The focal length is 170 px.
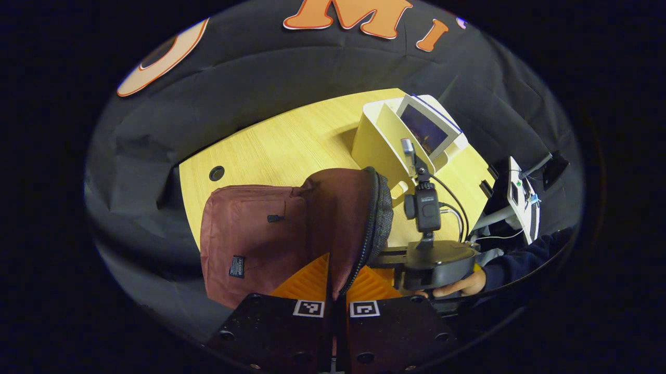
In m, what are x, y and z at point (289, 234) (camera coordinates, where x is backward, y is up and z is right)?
(-0.283, -0.093, -0.077)

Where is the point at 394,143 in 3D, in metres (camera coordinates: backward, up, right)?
(-0.388, 0.133, 0.161)

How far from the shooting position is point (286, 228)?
28.8 cm

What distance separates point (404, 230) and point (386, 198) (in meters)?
0.311

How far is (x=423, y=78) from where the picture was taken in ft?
1.981

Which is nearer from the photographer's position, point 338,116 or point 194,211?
point 194,211

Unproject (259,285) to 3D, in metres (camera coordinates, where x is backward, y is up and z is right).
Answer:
(-0.224, -0.195, -0.129)

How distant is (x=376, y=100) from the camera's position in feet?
2.006

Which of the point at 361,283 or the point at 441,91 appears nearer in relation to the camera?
the point at 361,283

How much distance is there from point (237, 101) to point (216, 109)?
5.9 cm

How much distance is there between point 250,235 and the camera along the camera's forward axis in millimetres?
272

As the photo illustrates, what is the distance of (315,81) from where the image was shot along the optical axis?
1.308 ft

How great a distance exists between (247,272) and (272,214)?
13.8 cm

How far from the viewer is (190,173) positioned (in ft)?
1.228

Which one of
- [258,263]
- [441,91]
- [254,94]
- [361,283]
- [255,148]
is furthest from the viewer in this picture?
[441,91]

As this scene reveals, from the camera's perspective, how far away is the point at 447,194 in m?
0.448

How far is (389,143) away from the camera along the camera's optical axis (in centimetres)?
29.7

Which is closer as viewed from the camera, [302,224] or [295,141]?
[302,224]

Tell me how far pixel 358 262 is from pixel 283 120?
536mm

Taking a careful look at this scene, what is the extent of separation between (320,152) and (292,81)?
0.829ft

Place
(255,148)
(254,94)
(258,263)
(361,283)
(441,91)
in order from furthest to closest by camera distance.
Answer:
(441,91)
(255,148)
(254,94)
(258,263)
(361,283)

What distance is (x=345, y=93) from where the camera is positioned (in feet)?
1.888

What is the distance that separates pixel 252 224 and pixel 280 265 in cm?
10.2
